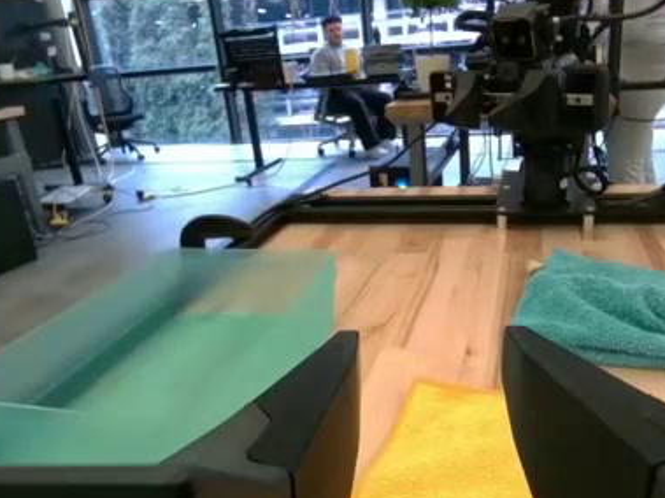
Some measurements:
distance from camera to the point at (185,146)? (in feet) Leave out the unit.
16.3
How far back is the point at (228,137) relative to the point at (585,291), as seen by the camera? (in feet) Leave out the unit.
14.2
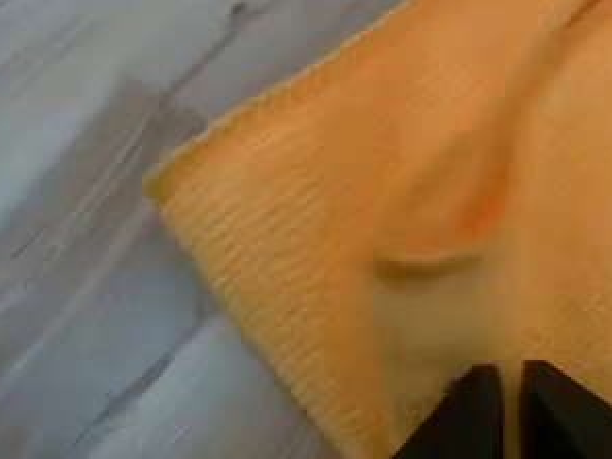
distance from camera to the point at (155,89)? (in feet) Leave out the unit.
0.4
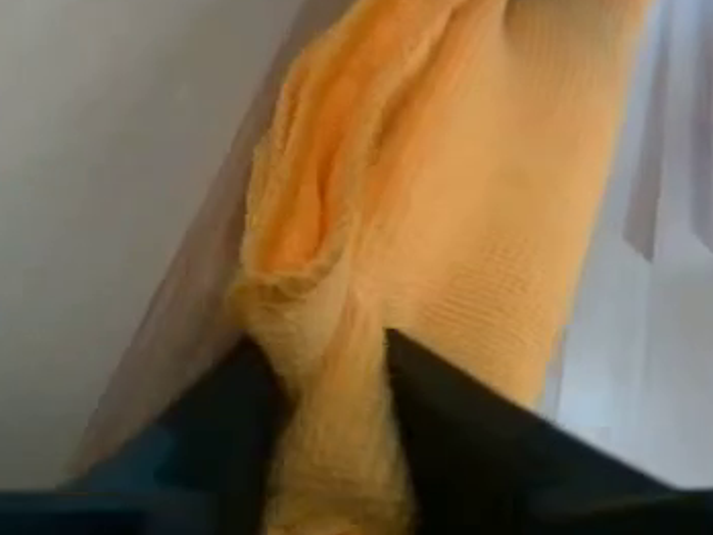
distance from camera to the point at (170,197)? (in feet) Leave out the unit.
0.4
